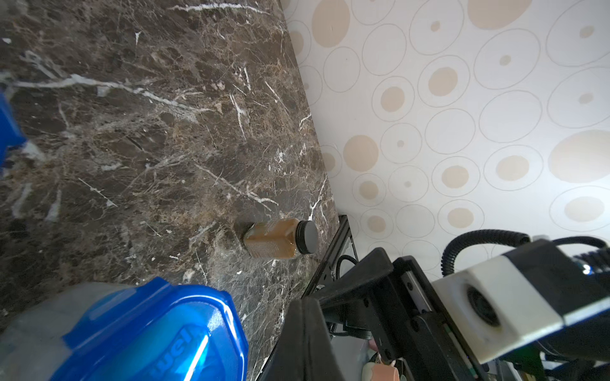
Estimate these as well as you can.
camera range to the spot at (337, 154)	672 millimetres
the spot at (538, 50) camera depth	429 millimetres
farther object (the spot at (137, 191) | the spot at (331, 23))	The spot at (331, 23)
